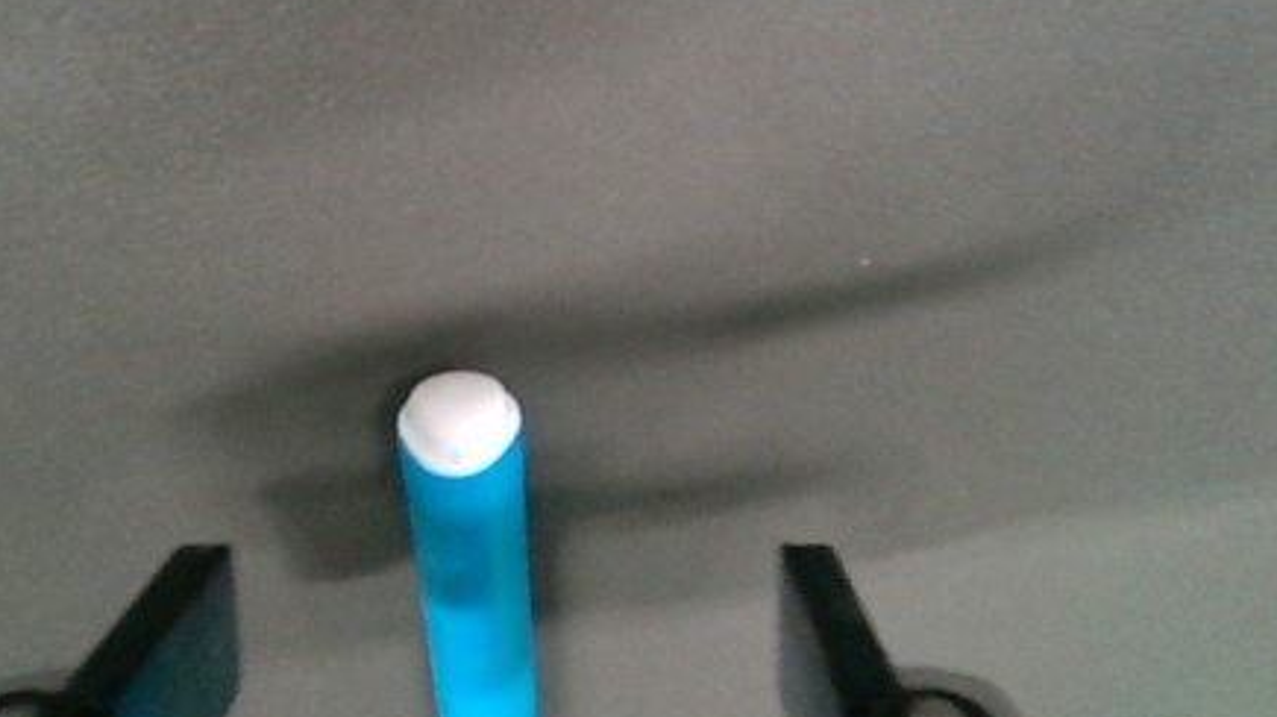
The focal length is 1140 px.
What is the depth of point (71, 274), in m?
0.132
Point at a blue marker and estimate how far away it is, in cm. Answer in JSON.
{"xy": [462, 424], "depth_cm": 13.7}
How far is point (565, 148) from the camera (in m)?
0.127
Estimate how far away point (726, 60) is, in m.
0.122
